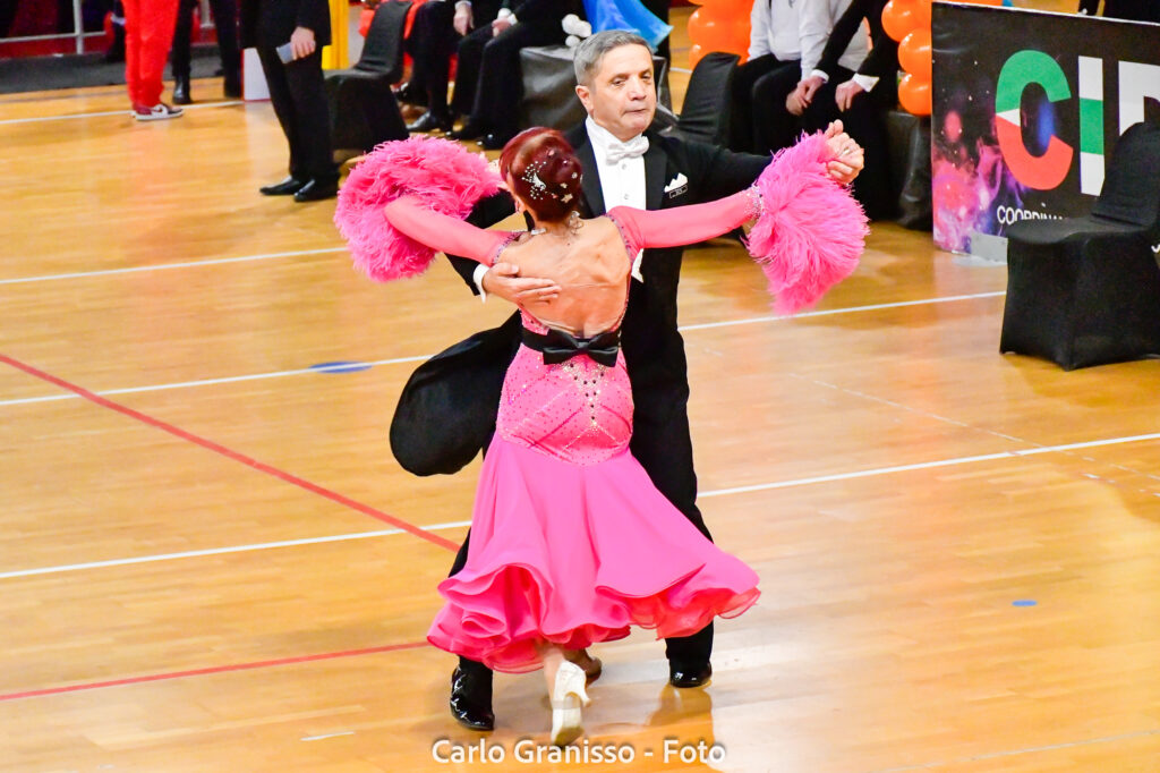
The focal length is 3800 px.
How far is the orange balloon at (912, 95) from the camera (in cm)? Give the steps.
Endpoints: (914, 74), (914, 115)
Actual span ≈ 21.1 cm
Span in pixels = 115 − 74 = 41 px
Depth = focal length × actual span / span in pixels = 3800 × 21.1 / 41 = 1955.6 cm
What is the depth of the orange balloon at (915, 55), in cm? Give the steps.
Endpoints: (917, 28), (917, 76)
Actual span ≈ 24.2 cm
Span in pixels = 76 − 28 = 48 px
Depth = focal length × actual span / span in pixels = 3800 × 24.2 / 48 = 1915.8 cm
